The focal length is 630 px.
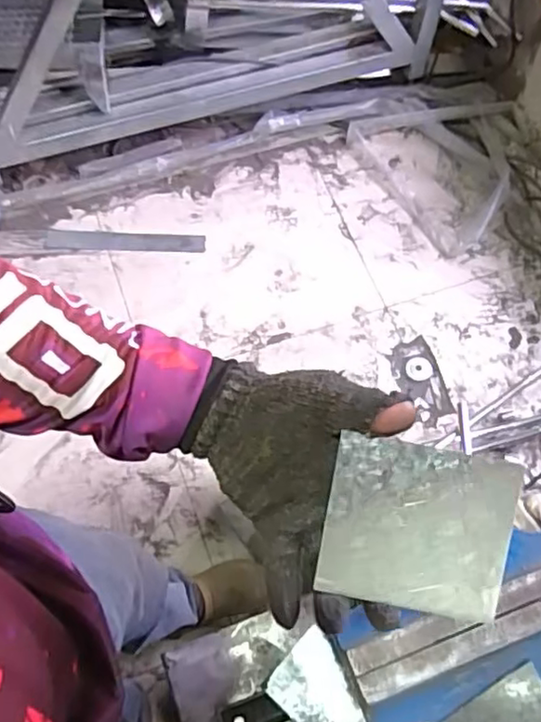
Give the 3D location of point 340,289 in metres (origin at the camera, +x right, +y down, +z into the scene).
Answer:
(0.177, -0.167, 1.585)

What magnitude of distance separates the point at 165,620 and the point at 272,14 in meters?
1.475

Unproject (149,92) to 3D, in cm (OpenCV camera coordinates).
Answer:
(-29.0, -64.0, 162.7)

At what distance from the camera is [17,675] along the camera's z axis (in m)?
0.347

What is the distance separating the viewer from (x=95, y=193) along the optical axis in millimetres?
1721

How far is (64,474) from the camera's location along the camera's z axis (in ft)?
4.543

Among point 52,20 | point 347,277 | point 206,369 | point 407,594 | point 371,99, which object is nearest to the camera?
point 407,594

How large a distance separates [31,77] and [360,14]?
0.821 metres

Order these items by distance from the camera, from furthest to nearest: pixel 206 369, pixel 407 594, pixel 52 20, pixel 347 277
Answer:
1. pixel 347 277
2. pixel 52 20
3. pixel 206 369
4. pixel 407 594

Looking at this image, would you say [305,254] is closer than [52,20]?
No

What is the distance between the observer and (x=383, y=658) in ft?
1.686

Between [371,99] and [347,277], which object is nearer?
[347,277]

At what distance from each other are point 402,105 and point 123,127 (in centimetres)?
74.3

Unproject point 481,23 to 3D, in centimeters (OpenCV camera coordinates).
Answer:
(55.6, -87.1, 173.5)

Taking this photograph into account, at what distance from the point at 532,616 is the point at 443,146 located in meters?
1.518

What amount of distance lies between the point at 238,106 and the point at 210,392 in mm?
1466

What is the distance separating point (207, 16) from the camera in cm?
166.9

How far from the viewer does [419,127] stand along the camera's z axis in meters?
1.783

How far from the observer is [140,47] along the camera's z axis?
172.7 cm

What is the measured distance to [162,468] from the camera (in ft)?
4.572

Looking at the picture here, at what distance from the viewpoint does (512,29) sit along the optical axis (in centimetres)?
166.2

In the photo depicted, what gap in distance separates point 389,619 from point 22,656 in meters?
0.217

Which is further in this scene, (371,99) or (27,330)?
(371,99)
